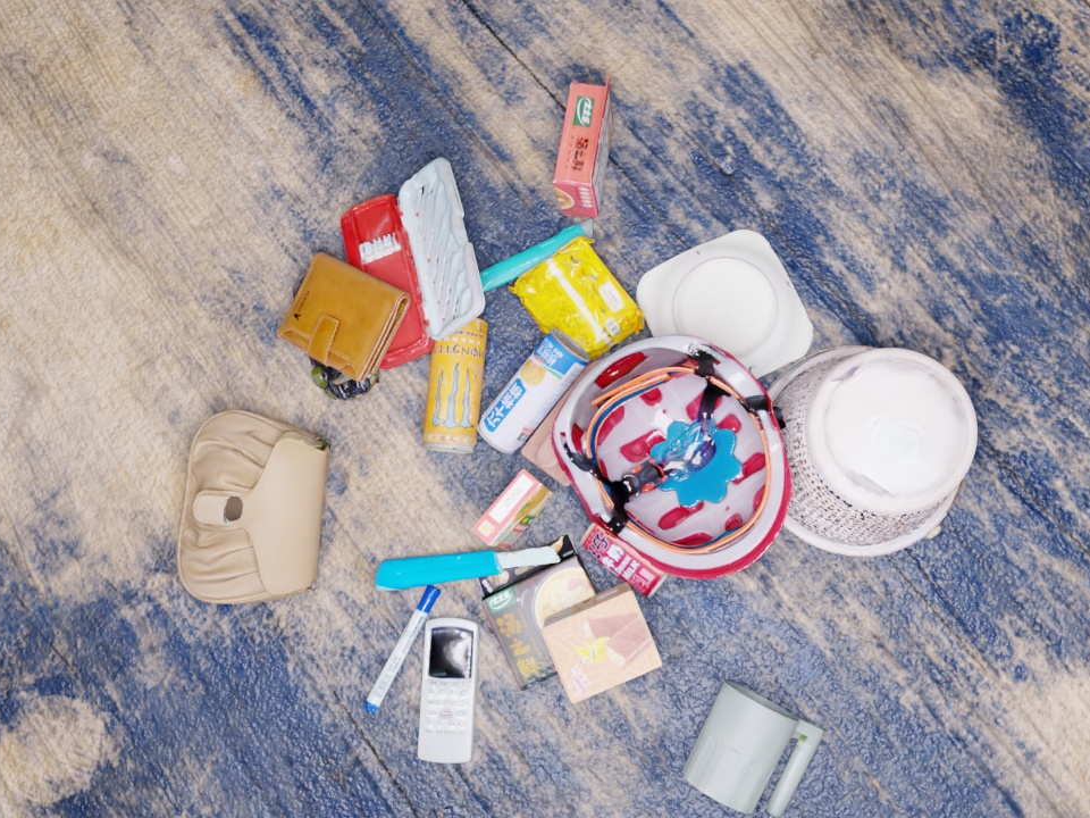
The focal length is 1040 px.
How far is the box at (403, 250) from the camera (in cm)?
112.5
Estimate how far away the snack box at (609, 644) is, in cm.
101.8
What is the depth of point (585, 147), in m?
1.097
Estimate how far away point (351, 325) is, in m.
1.089
